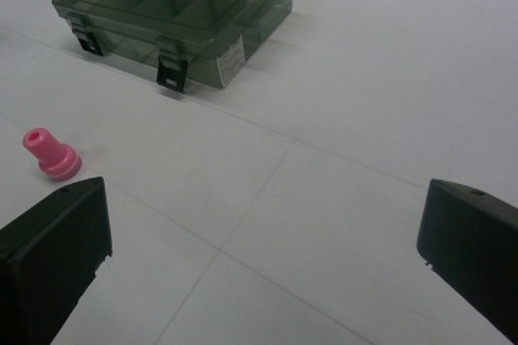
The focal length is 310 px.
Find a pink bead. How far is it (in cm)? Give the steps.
Pixel: (59, 160)
Opposite edges: (39, 165), (60, 144)
Size in the image = sqrt((60 - 39)^2 + (165 - 144)^2) = 30 px
Real size: about 2.1 cm
Distance from the camera = focal length * real size / size in the image = 310 * 2.1 / 30 = 21.7 cm
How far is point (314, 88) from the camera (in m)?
0.244
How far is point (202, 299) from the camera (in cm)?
17.0
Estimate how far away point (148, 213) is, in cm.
20.6
